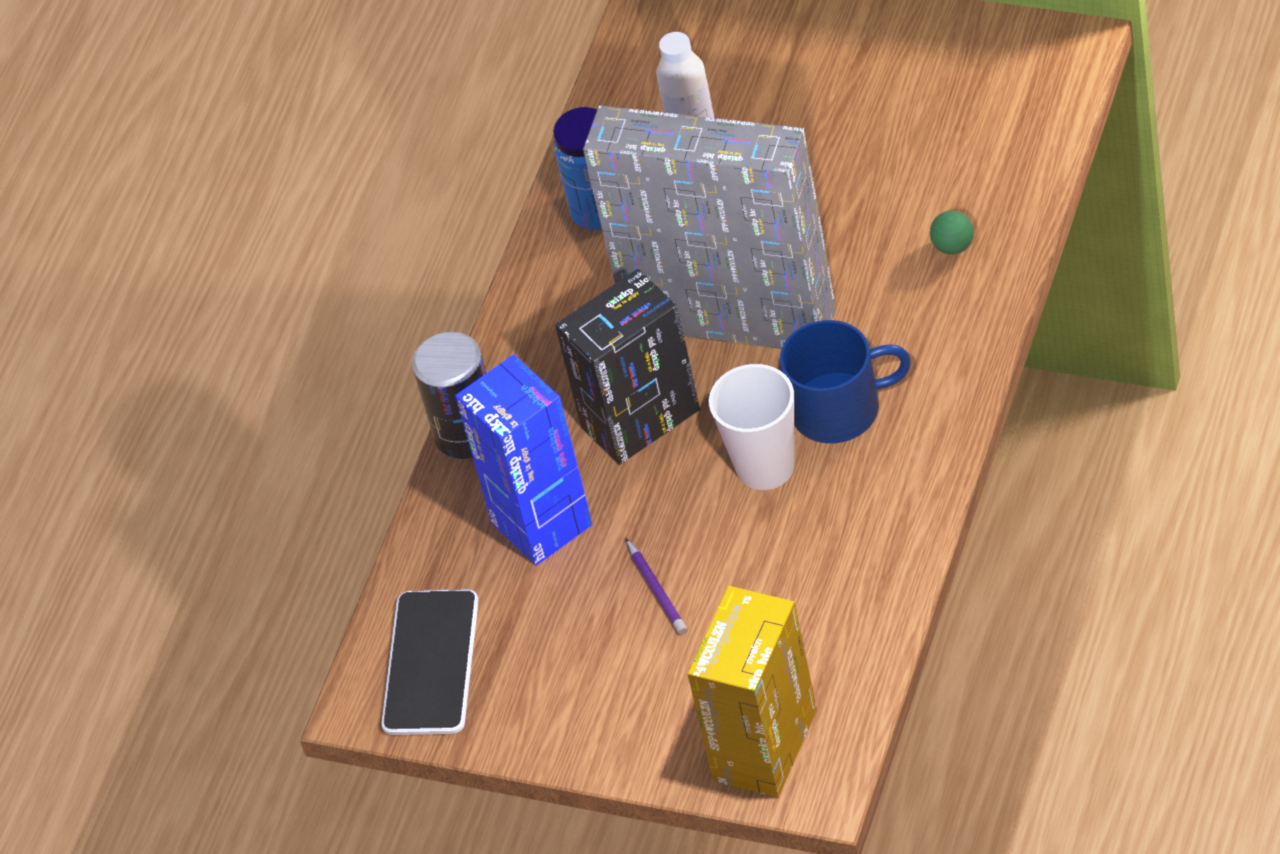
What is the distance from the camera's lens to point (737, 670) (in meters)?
4.23

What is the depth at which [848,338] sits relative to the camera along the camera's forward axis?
4581 millimetres

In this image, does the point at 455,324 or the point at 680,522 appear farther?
the point at 455,324

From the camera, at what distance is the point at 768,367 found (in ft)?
14.82

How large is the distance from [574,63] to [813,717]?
5.083 feet

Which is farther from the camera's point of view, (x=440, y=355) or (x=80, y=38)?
(x=80, y=38)

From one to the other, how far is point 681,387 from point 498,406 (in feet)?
0.80

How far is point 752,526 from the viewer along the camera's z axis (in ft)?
14.89

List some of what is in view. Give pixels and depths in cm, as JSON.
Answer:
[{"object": "pen", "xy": [657, 589], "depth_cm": 449.8}, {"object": "can", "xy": [443, 381], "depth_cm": 454.3}]

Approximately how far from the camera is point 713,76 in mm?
4894

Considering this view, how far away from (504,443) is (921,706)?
880 millimetres

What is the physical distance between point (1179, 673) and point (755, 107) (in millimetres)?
774

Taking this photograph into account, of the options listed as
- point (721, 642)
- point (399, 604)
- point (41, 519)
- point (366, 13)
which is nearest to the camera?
point (721, 642)

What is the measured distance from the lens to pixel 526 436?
4.42 metres

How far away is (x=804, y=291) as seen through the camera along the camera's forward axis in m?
4.58

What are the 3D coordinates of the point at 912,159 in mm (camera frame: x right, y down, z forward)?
(270, -265, 4788)

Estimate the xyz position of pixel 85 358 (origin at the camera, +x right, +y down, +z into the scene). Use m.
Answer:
(-0.641, -0.079, 5.586)

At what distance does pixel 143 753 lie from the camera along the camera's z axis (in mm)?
5229
